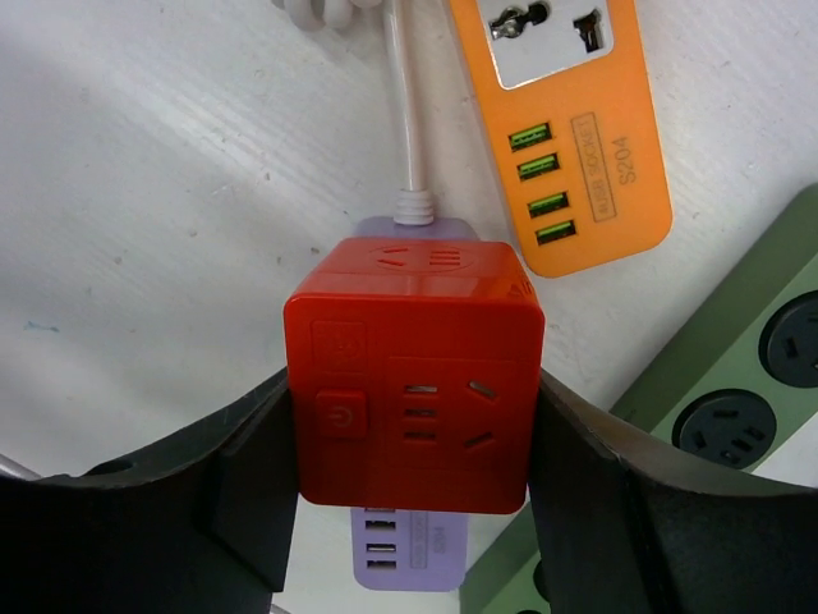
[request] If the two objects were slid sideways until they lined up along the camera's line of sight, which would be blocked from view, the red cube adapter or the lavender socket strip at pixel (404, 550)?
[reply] The lavender socket strip.
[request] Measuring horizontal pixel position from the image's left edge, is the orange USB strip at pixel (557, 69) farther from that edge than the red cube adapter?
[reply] Yes.
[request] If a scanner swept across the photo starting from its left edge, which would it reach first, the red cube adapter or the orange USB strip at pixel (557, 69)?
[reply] The red cube adapter.
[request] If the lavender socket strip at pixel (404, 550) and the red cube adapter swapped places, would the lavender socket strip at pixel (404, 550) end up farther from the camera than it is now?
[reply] No.
